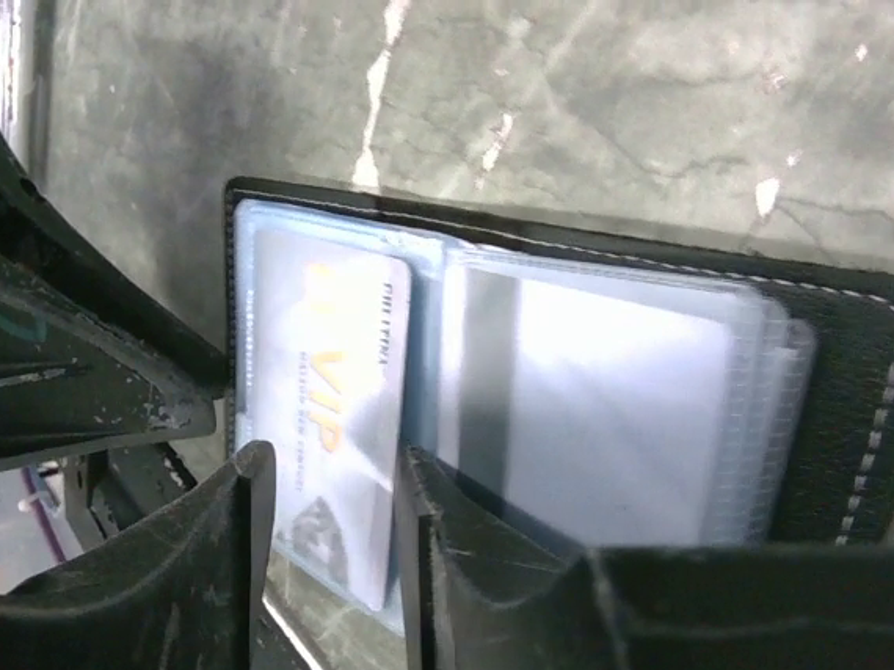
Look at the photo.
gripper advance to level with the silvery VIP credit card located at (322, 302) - 3 cm.
